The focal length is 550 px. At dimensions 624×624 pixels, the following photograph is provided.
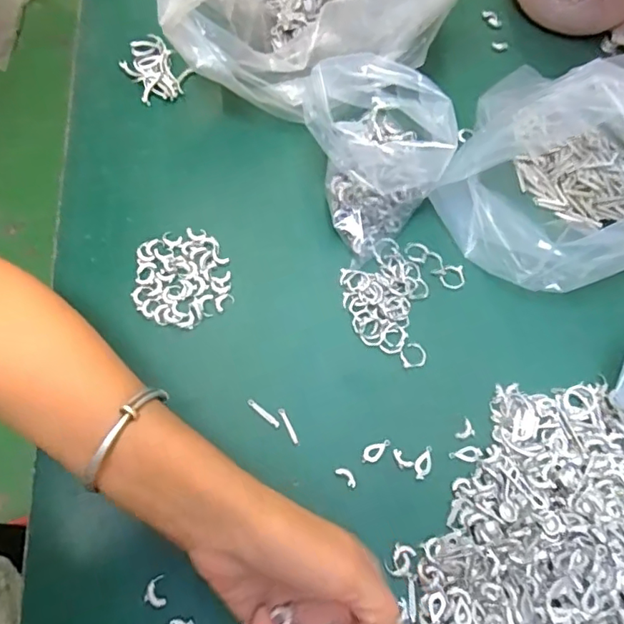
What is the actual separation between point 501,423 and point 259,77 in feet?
1.00

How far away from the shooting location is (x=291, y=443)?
34.6 cm

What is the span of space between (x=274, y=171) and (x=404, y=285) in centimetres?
13.2

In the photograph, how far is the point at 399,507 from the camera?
334mm

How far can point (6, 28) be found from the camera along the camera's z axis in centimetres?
133.5

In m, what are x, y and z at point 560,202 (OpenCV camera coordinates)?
(0.191, -0.084, 0.425)

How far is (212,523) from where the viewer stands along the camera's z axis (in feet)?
0.80

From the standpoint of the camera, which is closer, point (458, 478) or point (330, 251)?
point (458, 478)

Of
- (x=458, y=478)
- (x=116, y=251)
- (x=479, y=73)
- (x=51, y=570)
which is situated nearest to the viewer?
(x=51, y=570)

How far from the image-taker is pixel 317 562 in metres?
0.23

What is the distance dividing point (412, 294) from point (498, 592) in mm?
189

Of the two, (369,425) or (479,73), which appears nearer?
(369,425)

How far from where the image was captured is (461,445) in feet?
1.15

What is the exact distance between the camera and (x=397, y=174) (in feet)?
1.25

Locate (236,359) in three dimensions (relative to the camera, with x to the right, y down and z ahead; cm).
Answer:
(-5.0, 3.1, 36.2)

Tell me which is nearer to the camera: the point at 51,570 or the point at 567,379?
the point at 51,570

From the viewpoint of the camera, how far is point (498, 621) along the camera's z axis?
1.004 feet

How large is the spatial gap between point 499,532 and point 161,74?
41.5 centimetres

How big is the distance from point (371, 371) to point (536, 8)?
0.37 meters

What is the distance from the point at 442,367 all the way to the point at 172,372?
0.593 feet

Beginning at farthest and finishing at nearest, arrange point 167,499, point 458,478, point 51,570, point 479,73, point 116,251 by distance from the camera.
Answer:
1. point 479,73
2. point 116,251
3. point 458,478
4. point 51,570
5. point 167,499

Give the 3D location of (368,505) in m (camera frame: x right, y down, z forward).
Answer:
(0.034, 0.117, 0.333)

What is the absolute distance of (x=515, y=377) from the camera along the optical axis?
0.37 m
